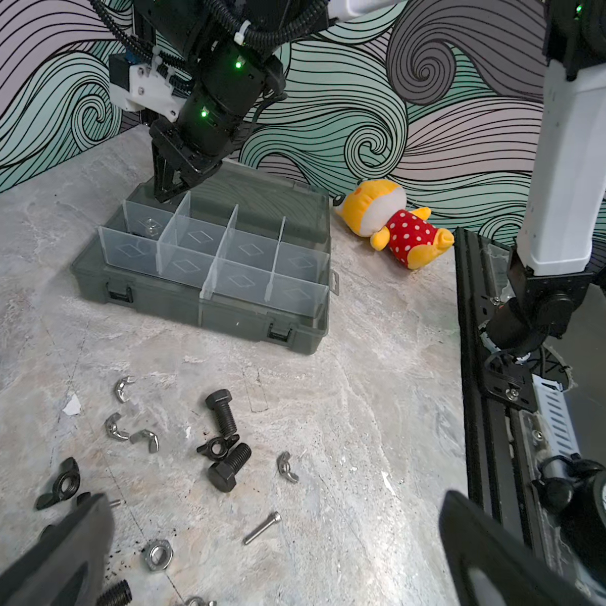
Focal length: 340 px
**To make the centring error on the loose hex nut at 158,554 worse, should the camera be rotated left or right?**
Right

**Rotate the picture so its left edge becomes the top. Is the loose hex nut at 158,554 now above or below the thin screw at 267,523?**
Above

